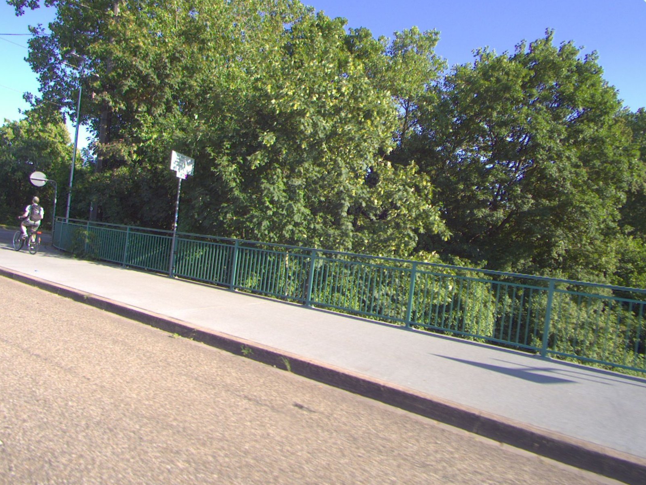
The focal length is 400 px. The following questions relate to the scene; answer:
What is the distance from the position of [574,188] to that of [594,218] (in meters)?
5.62

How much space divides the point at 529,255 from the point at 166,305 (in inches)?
794

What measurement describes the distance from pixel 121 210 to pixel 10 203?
1467 inches

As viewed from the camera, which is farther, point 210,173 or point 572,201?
point 572,201

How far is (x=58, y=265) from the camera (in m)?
11.4

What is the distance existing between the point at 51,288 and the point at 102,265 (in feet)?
16.3

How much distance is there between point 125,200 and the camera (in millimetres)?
18139

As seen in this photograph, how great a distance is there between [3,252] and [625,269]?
1265 inches

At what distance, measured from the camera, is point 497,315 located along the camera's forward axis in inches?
761

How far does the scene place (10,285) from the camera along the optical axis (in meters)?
8.24

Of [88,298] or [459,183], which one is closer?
[88,298]

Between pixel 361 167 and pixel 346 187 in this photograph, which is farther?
pixel 361 167

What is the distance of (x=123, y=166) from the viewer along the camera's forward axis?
18.2 meters

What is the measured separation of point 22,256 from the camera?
503 inches

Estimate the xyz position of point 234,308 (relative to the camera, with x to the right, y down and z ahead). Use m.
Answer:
(-1.80, 1.29, 8.03)

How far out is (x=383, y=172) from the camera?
1177 cm

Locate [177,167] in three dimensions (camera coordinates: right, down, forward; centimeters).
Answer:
(-418, -208, 1150)

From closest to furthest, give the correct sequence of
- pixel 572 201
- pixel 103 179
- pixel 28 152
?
pixel 103 179
pixel 572 201
pixel 28 152

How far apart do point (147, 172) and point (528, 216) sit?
18115mm

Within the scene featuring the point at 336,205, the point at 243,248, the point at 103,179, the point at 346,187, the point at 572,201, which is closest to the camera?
the point at 346,187

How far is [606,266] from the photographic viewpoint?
20798mm

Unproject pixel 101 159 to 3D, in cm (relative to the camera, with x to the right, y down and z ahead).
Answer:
(-995, -360, 1798)

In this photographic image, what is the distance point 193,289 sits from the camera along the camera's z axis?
391 inches
